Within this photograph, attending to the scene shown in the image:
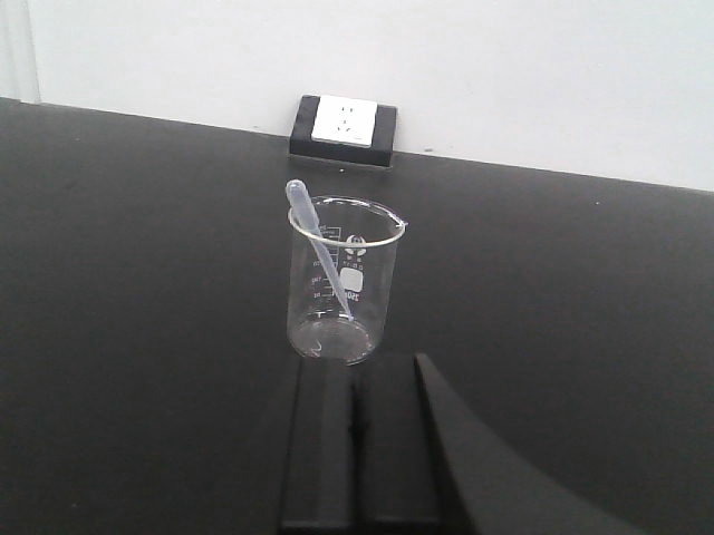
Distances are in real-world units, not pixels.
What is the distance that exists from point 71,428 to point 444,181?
55.7 centimetres

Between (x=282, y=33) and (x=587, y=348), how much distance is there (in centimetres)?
60.4

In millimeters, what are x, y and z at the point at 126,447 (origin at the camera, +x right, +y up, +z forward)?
(-120, -104, 291)

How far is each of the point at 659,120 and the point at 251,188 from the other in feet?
1.925

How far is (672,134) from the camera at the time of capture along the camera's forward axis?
802mm

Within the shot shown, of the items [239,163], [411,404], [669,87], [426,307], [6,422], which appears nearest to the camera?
[411,404]

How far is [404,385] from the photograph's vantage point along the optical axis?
0.103 m

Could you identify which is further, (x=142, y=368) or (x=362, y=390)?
(x=142, y=368)

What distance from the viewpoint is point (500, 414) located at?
343 millimetres

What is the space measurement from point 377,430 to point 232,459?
0.736 feet

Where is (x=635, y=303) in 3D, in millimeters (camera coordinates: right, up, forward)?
(246, -48, 491)

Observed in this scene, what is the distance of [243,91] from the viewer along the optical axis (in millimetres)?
834

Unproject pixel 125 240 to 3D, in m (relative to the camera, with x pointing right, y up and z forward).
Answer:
(-0.207, 0.008, 0.497)

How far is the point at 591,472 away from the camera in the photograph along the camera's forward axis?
0.309 metres

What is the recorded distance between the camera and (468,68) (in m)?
0.789

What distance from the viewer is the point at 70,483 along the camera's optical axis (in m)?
0.268

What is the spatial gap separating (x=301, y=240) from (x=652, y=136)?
67.5 cm

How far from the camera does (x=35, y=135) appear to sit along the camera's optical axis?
731mm

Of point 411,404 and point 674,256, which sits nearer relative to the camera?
point 411,404

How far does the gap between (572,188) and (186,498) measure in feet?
2.170

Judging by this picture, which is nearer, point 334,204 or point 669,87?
point 334,204

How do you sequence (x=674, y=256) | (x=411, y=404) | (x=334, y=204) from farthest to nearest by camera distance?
1. (x=674, y=256)
2. (x=334, y=204)
3. (x=411, y=404)

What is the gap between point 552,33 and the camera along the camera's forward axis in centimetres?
75.9
